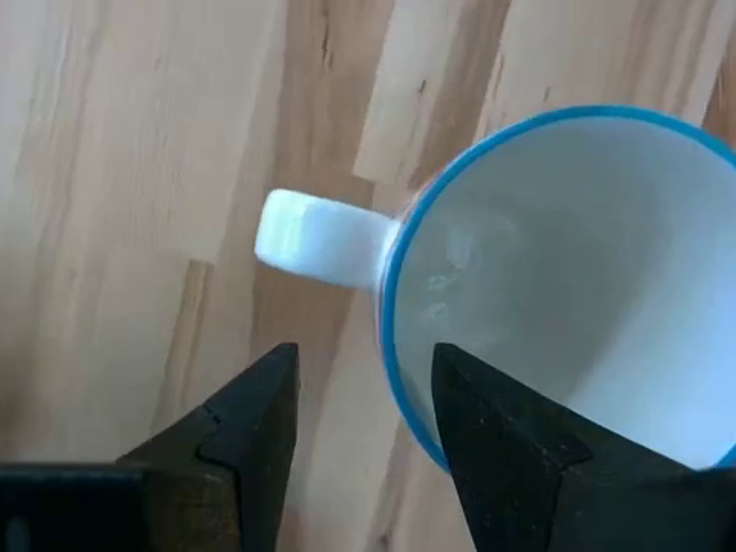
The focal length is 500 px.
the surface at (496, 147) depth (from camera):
102 mm
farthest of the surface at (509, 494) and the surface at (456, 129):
the surface at (456, 129)
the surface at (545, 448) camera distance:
65 mm
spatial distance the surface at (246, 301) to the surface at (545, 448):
154 mm
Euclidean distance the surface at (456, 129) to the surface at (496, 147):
106 mm
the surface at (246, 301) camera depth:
200 mm
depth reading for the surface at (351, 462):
211 mm
